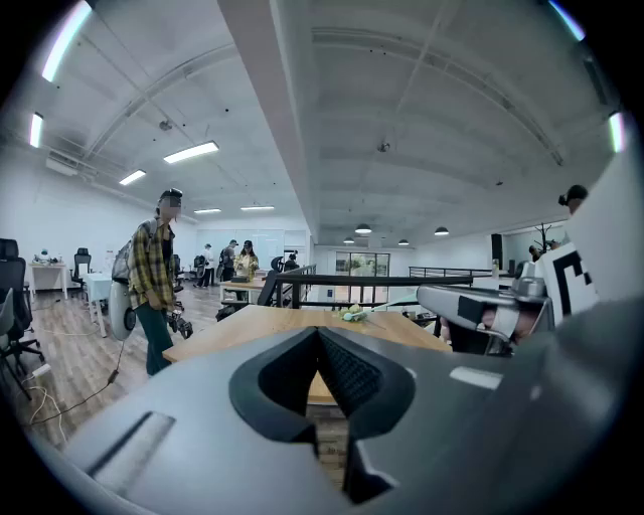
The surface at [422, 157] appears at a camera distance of 9.3 feet.
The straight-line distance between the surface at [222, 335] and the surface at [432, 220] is 25.8 feet.
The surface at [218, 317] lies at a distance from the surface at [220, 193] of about 17.7 feet.
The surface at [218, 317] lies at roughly 4.4 feet from the camera.
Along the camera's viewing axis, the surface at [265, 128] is 7.7 feet out.
